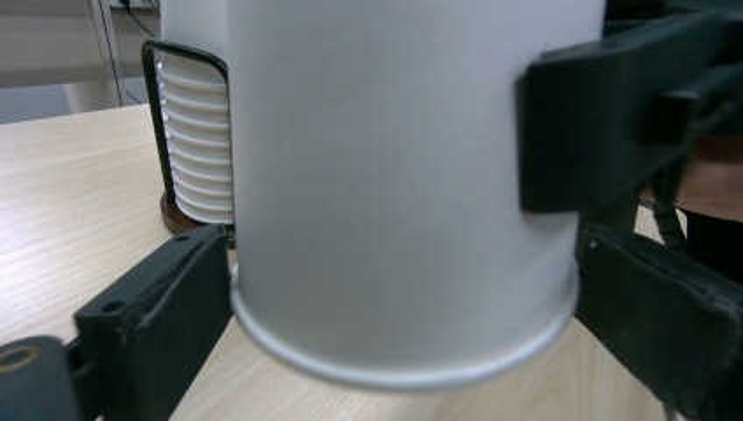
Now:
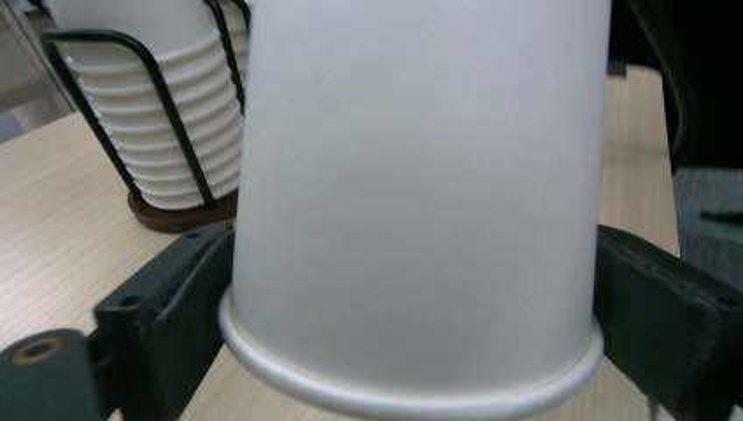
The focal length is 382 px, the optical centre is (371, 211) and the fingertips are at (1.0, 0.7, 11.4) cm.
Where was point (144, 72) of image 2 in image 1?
[223, 94]
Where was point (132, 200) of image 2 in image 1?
[164, 202]
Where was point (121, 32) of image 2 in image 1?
[217, 56]
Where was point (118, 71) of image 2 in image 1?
[200, 87]
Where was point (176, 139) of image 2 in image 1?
[229, 159]
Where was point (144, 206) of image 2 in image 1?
[175, 210]
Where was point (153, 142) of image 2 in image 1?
[207, 156]
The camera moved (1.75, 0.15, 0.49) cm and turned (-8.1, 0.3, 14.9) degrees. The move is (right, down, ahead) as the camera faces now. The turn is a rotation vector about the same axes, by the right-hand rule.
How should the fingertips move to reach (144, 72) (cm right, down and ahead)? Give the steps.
Match in image 1: (223, 94)
Lens distortion: small
Without the rotation = (223, 94) rotated by (8.1, -0.3, -14.9) degrees = (180, 78)
Shift in x = 180 − 144 = 36 px
Pixels from centre = 180 − 371 = -191 px
Depth = (focal length × move right − pixels from centre × move ahead) ÷ shift = (382 × 1.75 − (-191) × 0.49) ÷ 36 = (668.5 − (-93.59)) ÷ 36 = 762.09 ÷ 36 = 21.2 cm
Right of the camera = (x − centre x) × depth ÷ focal length = (144 − 371) × 21.2 ÷ 382 = -12.6 cm
Down from the camera = (y − centre y) × depth ÷ focal length = (72 − 211) × 21.2 ÷ 382 = -7.7 cm
From the fingertips = (right, down, depth) − fingertips = (-12.6, -7.7, 21.2) − (1.0, 0.7, 11.4) = (-13.6, -8.4, 9.8) cm
Between the fingers? no
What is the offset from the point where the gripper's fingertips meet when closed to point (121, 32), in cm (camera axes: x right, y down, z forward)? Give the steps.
Match in image 1: (217, 56)
Lens distortion: small
Without the rotation = (217, 56) rotated by (8.1, -0.3, -14.9) degrees = (161, 39)
Shift in x = 161 − 121 = 40 px
Pixels from centre = 161 − 371 = -210 px
Depth = (focal length × move right − pixels from centre × move ahead) ÷ shift = (382 × 1.75 − (-210) × 0.49) ÷ 40 = (668.5 − (-102.9)) ÷ 40 = 771.4 ÷ 40 = 19.3 cm
Right of the camera ≈ -12.8 cm
Down from the camera ≈ -9.1 cm
From the fingertips = (right, down, depth) − fingertips = (-12.8, -9.1, 19.3) − (1.0, 0.7, 11.4) = (-13.8, -9.8, 7.9) cm
Between the fingers? no
